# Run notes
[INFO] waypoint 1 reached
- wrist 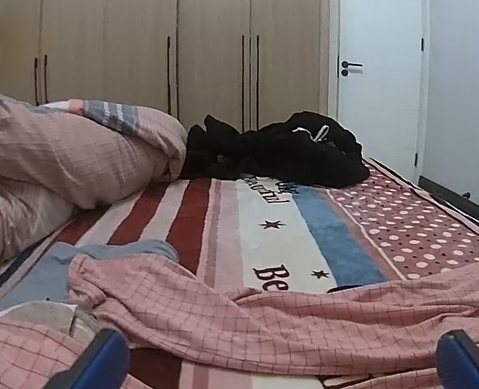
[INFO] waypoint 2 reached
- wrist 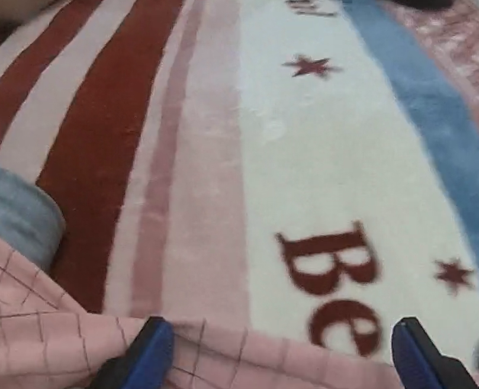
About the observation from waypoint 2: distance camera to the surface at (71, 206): 0.21 meters
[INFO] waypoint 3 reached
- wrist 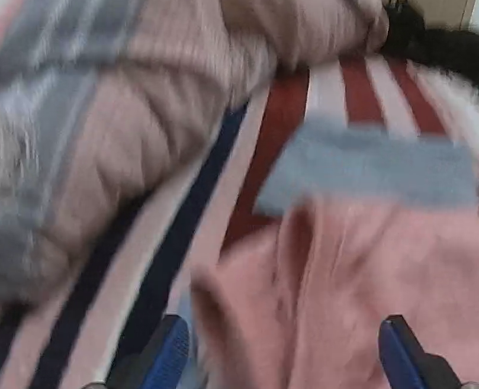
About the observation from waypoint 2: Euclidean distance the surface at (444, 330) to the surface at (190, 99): 0.24 meters
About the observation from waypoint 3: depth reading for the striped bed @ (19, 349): 0.26 meters
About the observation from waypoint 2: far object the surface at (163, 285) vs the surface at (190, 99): The surface at (190, 99)
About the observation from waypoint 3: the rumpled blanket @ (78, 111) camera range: 0.32 meters
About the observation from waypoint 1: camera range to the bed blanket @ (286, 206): 0.87 meters
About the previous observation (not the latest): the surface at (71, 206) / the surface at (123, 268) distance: 0.06 meters
